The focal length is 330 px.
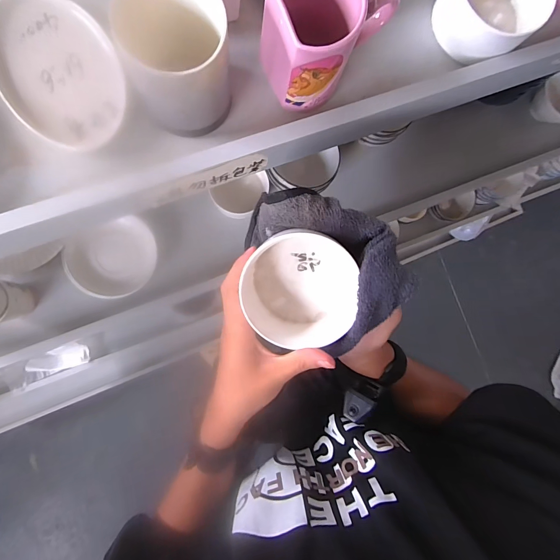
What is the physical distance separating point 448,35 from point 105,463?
69.68 inches

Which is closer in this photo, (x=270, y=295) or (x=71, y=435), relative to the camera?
(x=270, y=295)

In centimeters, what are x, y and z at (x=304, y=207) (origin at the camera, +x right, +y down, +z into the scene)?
(1.9, -5.8, 26.7)

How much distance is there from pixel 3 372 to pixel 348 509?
949 mm

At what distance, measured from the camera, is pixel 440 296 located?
68.07 inches

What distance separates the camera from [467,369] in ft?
5.86

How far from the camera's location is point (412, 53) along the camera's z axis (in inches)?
14.21

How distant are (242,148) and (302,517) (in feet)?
1.11

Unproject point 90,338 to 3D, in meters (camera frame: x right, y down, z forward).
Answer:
(-0.492, 0.152, 0.869)

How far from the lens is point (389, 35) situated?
0.35 meters

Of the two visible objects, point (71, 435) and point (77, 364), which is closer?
point (77, 364)

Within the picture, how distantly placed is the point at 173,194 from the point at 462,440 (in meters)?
0.39

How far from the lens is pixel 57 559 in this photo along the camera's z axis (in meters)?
1.39

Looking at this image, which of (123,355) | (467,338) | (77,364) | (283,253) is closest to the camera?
(283,253)

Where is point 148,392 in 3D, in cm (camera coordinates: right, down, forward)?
(-56.1, 47.9, 143.0)

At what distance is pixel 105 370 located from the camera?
1346mm

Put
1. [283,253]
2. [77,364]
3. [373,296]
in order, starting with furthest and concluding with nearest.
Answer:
[77,364], [283,253], [373,296]

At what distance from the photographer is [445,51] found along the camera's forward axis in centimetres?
35.8

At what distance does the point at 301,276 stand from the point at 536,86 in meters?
0.67

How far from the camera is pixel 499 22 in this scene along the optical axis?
366 millimetres

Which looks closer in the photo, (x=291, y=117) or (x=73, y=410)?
(x=291, y=117)

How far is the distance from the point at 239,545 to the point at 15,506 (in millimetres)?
1726

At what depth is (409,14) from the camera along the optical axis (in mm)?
353
